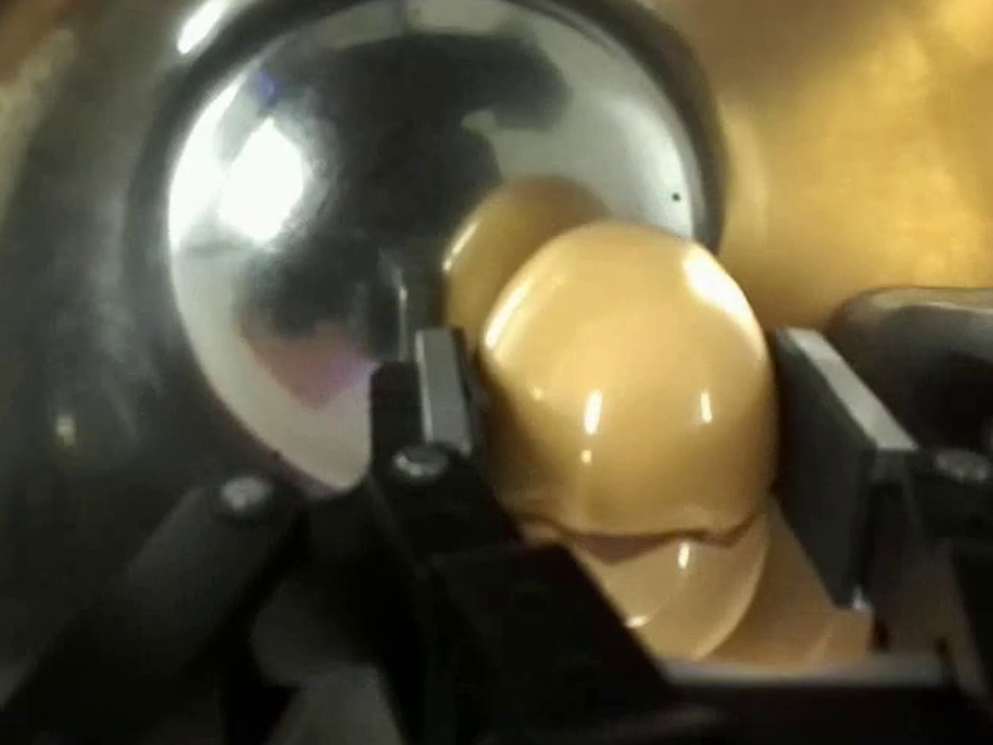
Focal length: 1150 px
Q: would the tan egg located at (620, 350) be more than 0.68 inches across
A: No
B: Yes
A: B
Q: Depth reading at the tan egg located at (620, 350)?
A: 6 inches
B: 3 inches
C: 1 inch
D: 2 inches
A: A
